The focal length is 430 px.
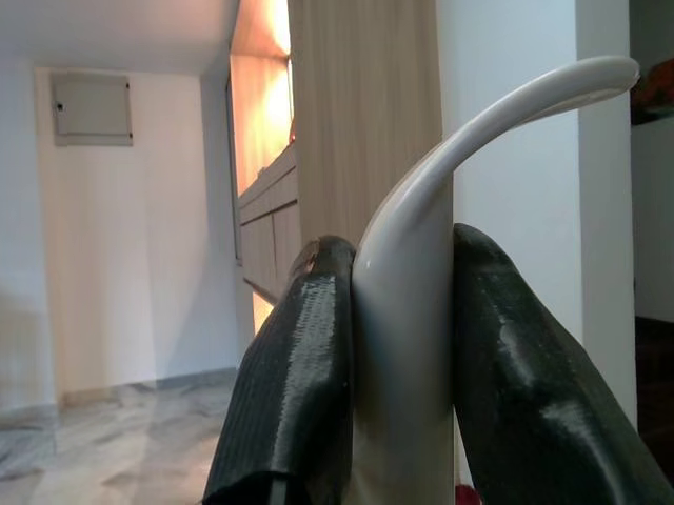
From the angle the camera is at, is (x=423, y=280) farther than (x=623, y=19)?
No

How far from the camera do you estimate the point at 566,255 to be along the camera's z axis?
2.799ft

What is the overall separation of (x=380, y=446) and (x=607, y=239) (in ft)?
3.04

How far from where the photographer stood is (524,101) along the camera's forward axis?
6.6 centimetres

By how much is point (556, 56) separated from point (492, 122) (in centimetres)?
93.6

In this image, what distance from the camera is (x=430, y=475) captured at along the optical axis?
80 mm

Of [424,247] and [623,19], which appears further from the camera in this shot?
[623,19]

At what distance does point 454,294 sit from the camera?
0.08 metres

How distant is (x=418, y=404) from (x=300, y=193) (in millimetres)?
1042

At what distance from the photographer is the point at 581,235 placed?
823mm

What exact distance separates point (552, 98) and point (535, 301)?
0.03m

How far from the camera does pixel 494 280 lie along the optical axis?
68 mm

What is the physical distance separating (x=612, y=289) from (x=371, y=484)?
0.94m

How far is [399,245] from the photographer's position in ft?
0.23

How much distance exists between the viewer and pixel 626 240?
33.60 inches

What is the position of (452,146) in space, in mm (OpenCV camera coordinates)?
(20, -17, 73)

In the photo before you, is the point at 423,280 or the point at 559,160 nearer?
the point at 423,280

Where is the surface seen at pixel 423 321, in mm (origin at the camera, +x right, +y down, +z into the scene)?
(15, 13, 75)

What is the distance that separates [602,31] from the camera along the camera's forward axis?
2.672ft

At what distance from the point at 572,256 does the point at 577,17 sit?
45.4 centimetres

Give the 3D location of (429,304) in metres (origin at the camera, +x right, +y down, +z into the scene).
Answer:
(0.016, 0.010, 0.075)
